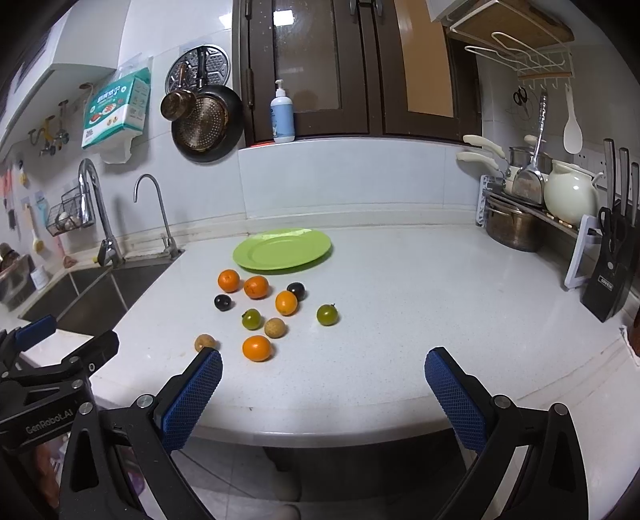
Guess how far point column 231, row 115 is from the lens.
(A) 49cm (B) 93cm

(A) 49cm

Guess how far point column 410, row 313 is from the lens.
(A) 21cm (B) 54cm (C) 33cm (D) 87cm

(C) 33cm

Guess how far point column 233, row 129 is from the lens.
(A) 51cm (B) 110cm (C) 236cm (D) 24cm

(A) 51cm

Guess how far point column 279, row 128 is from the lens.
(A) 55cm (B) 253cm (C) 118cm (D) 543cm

(A) 55cm

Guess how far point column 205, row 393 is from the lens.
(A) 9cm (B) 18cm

(A) 9cm

